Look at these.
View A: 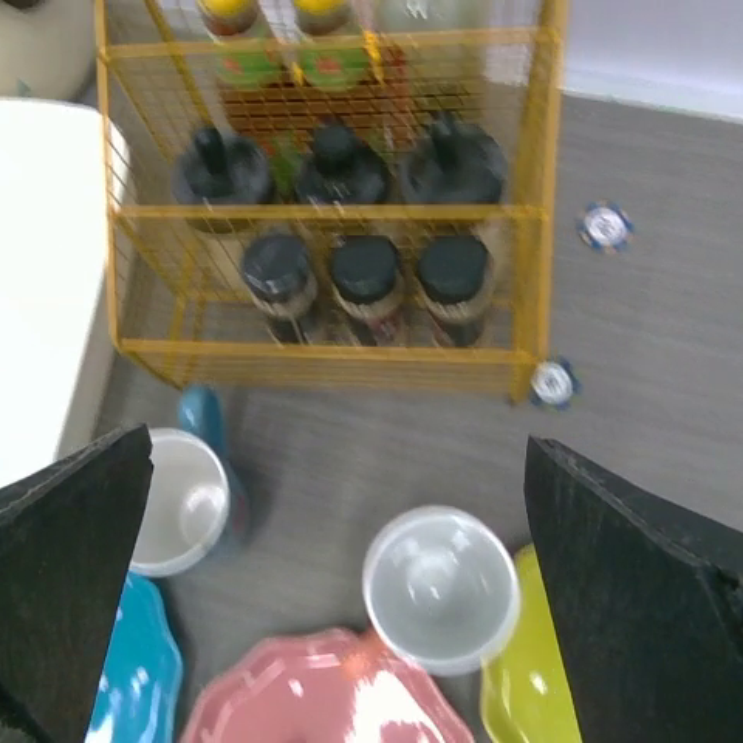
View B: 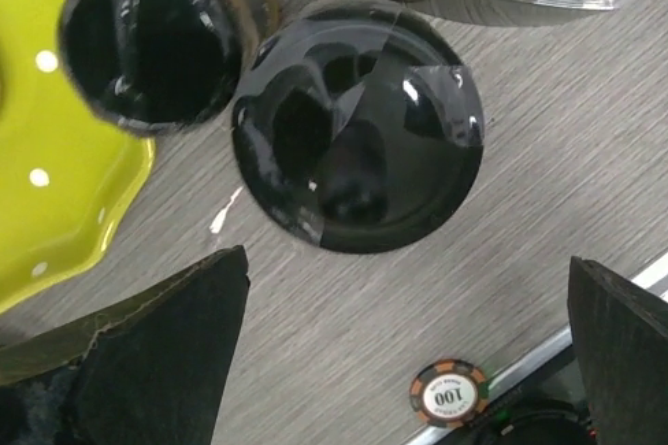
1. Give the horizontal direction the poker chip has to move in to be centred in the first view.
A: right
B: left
B
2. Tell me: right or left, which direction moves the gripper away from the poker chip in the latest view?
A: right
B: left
B
